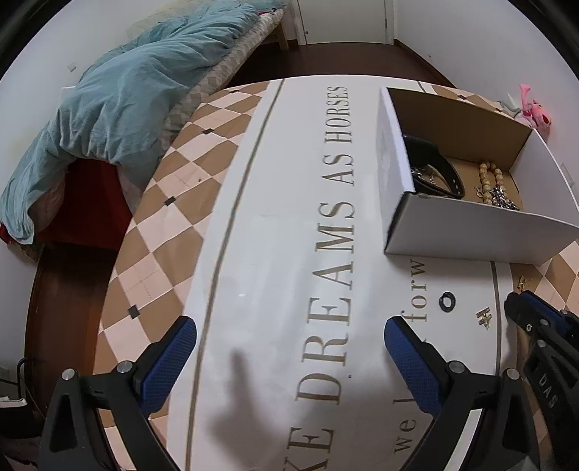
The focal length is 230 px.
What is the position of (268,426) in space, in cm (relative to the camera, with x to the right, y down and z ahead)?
(-1.4, 12.4, 11.4)

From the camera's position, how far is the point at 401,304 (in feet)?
0.46

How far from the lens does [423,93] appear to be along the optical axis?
0.14 meters

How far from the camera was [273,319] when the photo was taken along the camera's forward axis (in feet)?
0.50

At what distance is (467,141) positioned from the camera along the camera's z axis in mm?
167

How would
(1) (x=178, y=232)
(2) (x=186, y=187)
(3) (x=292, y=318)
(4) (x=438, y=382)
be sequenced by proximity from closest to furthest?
(4) (x=438, y=382)
(3) (x=292, y=318)
(1) (x=178, y=232)
(2) (x=186, y=187)

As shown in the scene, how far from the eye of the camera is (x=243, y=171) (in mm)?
226

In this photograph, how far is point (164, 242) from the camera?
0.659ft

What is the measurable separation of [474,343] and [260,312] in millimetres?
161

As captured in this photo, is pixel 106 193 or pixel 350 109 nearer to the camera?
pixel 350 109

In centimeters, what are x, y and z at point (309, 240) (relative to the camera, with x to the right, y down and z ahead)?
(1.5, 0.4, 17.5)

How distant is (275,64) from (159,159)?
1.69m

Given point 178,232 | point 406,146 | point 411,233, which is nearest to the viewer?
point 411,233

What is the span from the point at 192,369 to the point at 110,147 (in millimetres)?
311

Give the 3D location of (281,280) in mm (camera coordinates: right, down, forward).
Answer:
(-5, 32, 164)

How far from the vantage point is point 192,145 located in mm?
272

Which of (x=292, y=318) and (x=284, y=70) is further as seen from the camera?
(x=284, y=70)

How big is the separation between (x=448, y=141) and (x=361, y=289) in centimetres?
17.1

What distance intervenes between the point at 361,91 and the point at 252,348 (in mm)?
338

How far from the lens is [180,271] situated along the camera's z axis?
0.18 metres

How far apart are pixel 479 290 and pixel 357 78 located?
340 mm

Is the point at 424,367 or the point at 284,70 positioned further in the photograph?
the point at 284,70

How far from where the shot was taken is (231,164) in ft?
0.77
